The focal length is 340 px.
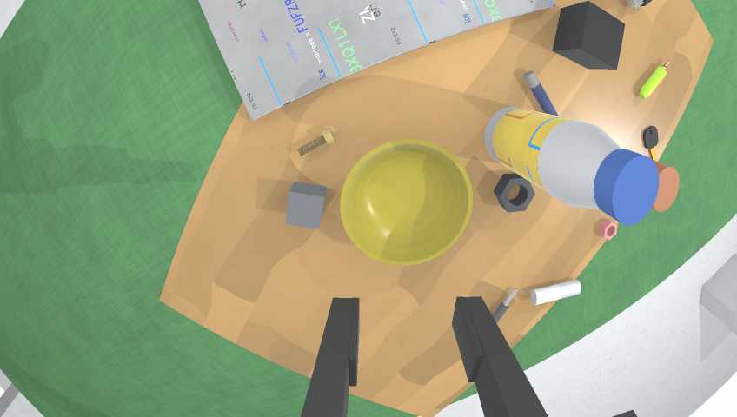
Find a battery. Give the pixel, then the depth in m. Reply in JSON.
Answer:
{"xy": [555, 292], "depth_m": 0.265}

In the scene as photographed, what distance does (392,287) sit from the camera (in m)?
0.27

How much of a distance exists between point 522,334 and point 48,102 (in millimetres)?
506

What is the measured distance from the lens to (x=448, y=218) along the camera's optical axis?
232 millimetres

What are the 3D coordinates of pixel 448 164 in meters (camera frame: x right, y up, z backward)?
(0.052, 0.029, -0.214)

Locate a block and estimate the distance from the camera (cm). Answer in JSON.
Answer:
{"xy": [305, 205], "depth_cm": 21.5}

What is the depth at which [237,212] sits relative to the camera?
0.785 feet

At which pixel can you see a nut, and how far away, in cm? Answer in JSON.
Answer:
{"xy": [521, 197], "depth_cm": 23.7}

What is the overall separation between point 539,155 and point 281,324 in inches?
9.52

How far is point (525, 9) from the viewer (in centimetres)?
18.5

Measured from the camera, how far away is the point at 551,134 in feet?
0.48

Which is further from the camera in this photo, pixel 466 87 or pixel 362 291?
pixel 362 291

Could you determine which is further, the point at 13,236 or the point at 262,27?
the point at 13,236

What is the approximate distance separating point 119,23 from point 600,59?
350mm

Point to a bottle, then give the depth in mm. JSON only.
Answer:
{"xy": [574, 162], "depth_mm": 130}

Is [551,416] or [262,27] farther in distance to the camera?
[551,416]

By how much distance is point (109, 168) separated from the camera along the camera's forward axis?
8.71 inches

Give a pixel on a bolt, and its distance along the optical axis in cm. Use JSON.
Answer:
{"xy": [318, 142], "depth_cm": 21.6}

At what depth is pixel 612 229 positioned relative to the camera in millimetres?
255

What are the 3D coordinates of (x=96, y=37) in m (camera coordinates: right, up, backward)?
(-0.217, 0.136, -0.182)

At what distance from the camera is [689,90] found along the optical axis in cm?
21.2

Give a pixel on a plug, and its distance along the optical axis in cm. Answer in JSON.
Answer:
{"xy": [503, 307], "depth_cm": 27.2}

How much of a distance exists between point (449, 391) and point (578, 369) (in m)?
1.65
